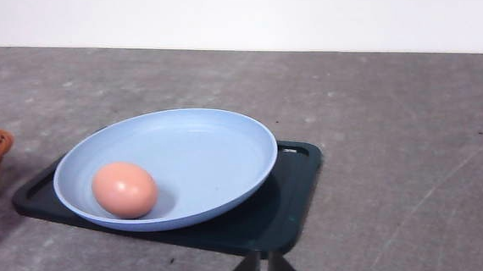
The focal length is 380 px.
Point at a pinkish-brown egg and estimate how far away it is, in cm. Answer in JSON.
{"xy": [125, 189], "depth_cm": 29.8}
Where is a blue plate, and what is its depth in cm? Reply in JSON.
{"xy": [213, 148], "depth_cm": 40.8}
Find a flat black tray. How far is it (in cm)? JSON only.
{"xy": [272, 222], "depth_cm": 31.2}
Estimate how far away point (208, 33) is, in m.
0.746
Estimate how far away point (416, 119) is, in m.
0.458
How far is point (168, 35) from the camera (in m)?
0.768
